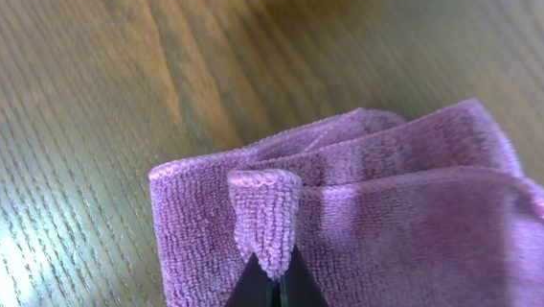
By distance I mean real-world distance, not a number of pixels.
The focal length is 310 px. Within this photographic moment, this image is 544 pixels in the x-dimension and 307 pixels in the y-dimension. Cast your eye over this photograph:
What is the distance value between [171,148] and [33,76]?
0.064 metres

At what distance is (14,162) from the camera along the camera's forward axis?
115 millimetres

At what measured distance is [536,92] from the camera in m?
0.181

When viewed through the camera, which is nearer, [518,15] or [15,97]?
[15,97]

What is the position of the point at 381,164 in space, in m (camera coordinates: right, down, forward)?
(0.046, 0.005, 0.130)

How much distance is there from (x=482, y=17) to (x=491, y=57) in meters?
0.028

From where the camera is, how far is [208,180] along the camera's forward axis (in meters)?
0.116

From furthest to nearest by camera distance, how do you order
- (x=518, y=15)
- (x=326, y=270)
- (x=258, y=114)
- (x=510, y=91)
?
(x=518, y=15), (x=510, y=91), (x=258, y=114), (x=326, y=270)

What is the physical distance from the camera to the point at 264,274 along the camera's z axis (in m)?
0.075

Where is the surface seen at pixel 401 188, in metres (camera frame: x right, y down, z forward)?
(0.053, 0.014, 0.126)

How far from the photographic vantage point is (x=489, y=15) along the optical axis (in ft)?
0.635

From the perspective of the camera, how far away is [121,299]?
0.356 feet

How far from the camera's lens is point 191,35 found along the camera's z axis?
0.480 feet

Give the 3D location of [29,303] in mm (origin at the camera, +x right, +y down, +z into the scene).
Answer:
(-82, 51, 103)

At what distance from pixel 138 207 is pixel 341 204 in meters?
0.079

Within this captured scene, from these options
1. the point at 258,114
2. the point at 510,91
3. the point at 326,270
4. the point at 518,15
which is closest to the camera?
the point at 326,270

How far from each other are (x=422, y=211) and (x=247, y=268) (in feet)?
0.267

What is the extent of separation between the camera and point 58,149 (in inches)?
4.71

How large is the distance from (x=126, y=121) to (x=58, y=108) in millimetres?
27

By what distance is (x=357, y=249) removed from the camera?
12.0cm

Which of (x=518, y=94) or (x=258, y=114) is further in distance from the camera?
(x=518, y=94)

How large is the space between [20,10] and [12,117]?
0.166 feet

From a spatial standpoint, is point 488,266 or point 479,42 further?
point 479,42
